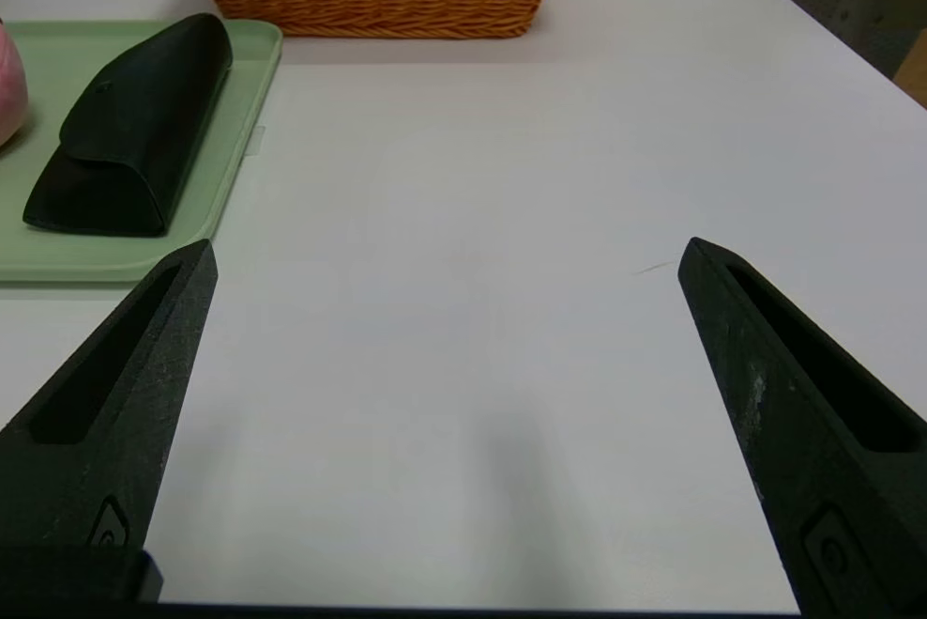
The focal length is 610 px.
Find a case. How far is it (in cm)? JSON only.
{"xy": [135, 130], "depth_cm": 28.2}
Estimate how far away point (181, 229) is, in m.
0.28
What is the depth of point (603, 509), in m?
0.19
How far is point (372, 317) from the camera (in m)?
0.24
